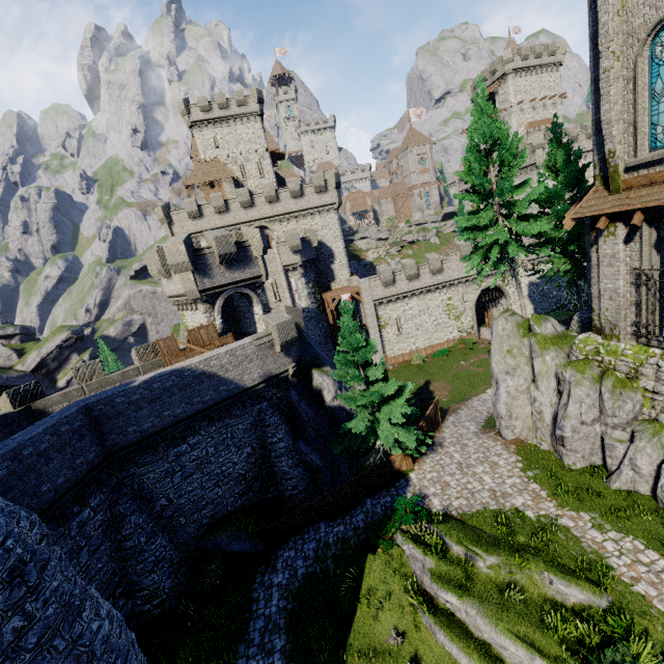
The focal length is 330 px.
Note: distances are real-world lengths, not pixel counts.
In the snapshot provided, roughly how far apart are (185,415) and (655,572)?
19176mm

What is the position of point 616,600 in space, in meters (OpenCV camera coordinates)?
(8.66, 8.15, 10.09)

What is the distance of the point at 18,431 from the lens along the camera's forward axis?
50.4 ft

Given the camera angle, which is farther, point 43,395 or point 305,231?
point 305,231

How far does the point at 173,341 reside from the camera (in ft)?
66.3

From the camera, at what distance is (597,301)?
50.6ft

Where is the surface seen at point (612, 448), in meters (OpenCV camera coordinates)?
(11.79, 4.90, 13.95)

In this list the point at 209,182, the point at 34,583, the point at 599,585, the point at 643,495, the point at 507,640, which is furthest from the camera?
the point at 209,182

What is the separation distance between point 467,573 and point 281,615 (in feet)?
27.1

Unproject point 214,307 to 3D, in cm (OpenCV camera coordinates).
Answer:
(-797, -165, 2247)

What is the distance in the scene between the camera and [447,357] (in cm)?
3891

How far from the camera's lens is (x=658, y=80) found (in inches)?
446

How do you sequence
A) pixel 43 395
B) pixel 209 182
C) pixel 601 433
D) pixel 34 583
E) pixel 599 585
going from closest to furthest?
pixel 34 583 → pixel 599 585 → pixel 601 433 → pixel 43 395 → pixel 209 182

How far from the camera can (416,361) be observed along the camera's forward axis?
3897 centimetres

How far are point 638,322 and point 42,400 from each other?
27.4 meters

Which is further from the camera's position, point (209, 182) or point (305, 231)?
point (209, 182)

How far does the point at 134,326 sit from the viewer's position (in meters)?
76.0

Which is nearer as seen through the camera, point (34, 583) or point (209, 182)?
point (34, 583)

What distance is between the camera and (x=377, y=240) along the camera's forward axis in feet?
248

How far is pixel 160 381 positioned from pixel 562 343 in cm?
2080

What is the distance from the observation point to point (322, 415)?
22.4 metres

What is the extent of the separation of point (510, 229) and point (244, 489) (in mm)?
22123

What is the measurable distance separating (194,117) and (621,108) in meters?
50.6
